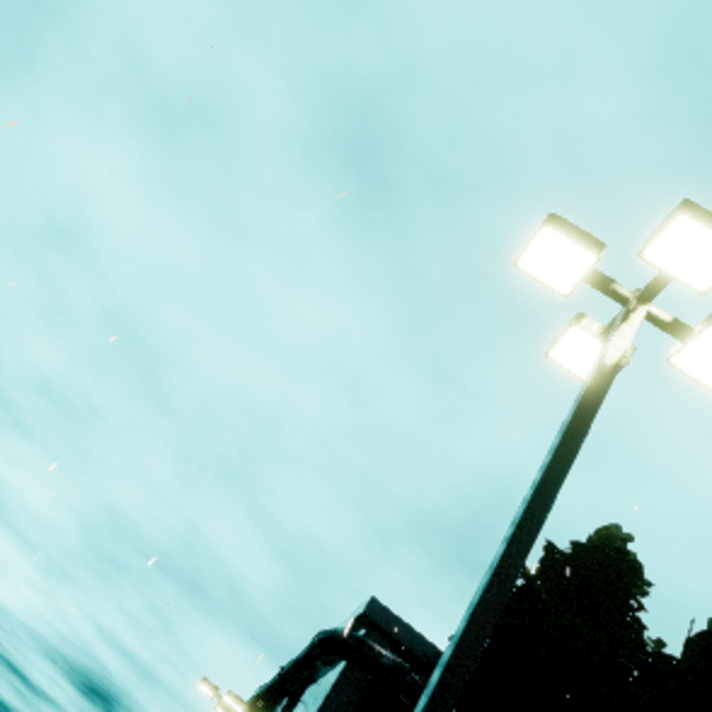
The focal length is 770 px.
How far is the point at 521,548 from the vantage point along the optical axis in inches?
250

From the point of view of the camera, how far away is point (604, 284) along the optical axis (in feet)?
27.5

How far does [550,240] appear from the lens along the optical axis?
327 inches

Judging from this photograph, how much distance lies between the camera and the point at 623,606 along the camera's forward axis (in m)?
18.3

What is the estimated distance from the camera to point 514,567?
6.24 m

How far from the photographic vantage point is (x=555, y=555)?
1901 centimetres

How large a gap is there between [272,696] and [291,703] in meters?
1.73

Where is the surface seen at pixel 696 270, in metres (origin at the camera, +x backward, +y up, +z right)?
(-7.77, 0.85, 3.06)

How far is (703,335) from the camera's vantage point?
820cm

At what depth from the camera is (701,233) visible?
7.51m

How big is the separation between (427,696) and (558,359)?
4.73m

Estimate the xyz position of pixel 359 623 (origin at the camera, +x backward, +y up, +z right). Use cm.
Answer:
(-2975, -967, -13)

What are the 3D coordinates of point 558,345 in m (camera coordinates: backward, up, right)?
(-9.16, 0.18, 2.17)

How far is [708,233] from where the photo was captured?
24.5 feet
